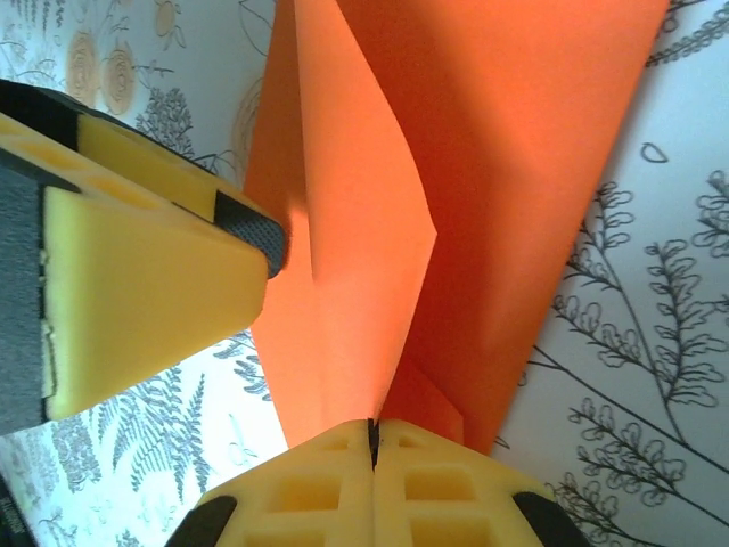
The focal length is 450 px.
Which is the more distant of pixel (161,285) and pixel (124,26)?
Of pixel (161,285) and pixel (124,26), the one sitting further away is pixel (124,26).
I need to know: is pixel (459,251) nearer the camera than pixel (471,488) is?
No
What's the distance from my viewpoint to pixel (538,474), in mm?
The camera is separated from pixel (538,474) by 87 mm.
How far does the camera sit from pixel (587,155), in mm?
Pixel (587,155) lies at roughly 75 mm from the camera.
Estimate the distance that separates pixel (124,26) and pixel (538,474). (Unit: mm)
The distance of pixel (124,26) from pixel (538,474) is about 214 mm.
What's the spatial distance between pixel (471,488) and pixel (587,155), in mm?
The estimated distance from pixel (587,155) to pixel (471,488) is 58 mm.
